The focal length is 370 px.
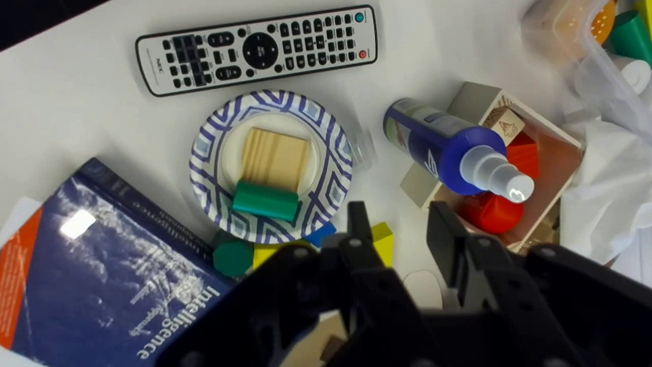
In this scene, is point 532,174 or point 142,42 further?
point 532,174

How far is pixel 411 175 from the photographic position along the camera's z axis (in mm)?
403

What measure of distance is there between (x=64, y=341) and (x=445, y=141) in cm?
39.5

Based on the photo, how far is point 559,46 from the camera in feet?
1.095

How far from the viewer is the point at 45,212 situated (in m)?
0.315

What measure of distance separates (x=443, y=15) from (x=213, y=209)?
11.31 inches

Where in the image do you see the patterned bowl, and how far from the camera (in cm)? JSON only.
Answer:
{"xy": [331, 197], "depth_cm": 37.5}

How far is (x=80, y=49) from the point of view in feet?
1.028

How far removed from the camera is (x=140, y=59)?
308 mm

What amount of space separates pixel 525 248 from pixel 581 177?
93mm

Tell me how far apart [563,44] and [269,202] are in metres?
0.295

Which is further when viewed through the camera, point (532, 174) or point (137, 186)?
point (532, 174)

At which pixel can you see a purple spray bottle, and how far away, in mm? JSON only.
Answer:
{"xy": [432, 137], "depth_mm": 281}

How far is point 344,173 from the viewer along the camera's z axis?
0.363 m

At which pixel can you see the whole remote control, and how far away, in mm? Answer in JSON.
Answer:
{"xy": [256, 50], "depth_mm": 323}

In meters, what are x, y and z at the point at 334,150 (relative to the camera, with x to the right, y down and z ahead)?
(0.006, -0.034, 0.362)

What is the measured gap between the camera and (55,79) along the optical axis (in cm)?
31.9

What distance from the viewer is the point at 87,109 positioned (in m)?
0.332

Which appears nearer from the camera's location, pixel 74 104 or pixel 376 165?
pixel 74 104

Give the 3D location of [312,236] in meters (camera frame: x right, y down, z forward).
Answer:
(-0.017, 0.054, 0.396)
